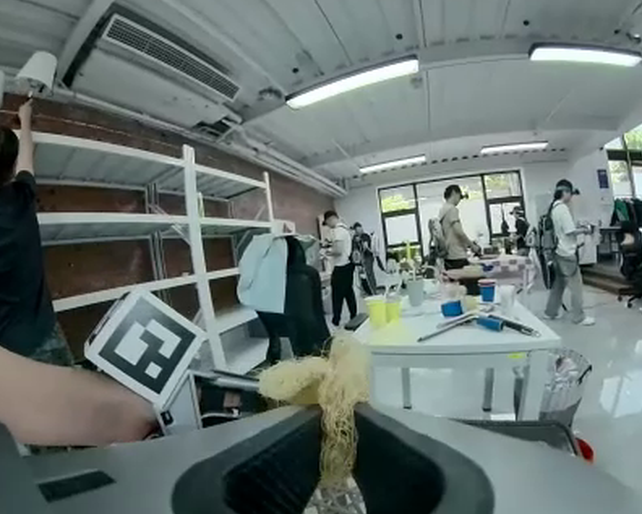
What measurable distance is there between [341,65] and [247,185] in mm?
1534

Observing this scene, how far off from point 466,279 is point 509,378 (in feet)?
3.438

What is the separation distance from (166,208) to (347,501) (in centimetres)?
249.4

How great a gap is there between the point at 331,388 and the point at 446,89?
3501mm

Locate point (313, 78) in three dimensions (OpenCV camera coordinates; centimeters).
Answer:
(-10.1, -187.1, 230.6)

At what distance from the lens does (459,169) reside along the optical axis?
4.393 m

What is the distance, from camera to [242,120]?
2.685m

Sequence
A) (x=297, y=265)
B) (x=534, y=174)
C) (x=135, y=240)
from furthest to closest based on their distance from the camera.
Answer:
1. (x=534, y=174)
2. (x=135, y=240)
3. (x=297, y=265)

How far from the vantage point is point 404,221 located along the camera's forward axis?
4.735 metres

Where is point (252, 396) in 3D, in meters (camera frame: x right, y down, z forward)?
(-0.063, 0.123, 0.195)

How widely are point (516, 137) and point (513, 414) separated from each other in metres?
4.466

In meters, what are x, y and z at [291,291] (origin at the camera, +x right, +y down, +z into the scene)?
(-0.141, 0.157, 1.126)

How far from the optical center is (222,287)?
8.549ft

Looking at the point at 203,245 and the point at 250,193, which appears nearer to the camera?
the point at 203,245

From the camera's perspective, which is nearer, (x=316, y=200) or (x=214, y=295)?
(x=214, y=295)

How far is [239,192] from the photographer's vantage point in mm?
2688

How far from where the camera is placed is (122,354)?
137 millimetres

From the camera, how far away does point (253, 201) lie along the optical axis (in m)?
3.379

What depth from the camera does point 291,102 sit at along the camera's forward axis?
6.909ft

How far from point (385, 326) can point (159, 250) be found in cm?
204.3

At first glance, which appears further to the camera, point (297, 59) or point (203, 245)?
point (203, 245)

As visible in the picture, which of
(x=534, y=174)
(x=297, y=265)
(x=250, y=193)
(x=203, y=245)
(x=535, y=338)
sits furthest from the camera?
(x=534, y=174)

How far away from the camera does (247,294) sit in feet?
3.638
